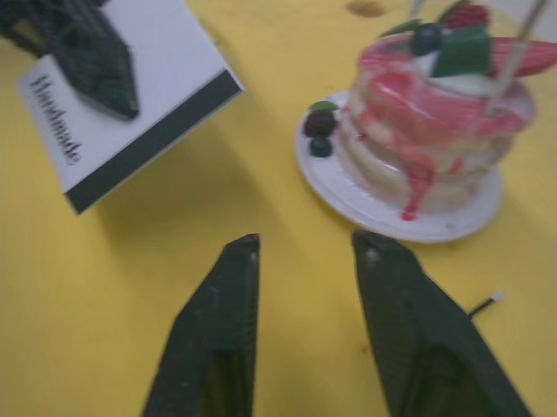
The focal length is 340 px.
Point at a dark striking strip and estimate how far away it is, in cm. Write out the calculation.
Pixel: (156, 143)
Opposite edges: (71, 203), (233, 80)
Span in pixels = √((233 - 71)² + (203 - 80)²) = 203 px
Real span ≈ 8.1 cm
Distance = focal length · real span / span in pixels = 340 · 8.1 / 203 = 13.6 cm
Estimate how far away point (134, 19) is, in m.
0.141
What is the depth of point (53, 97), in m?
0.147
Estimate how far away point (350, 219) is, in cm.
17.5
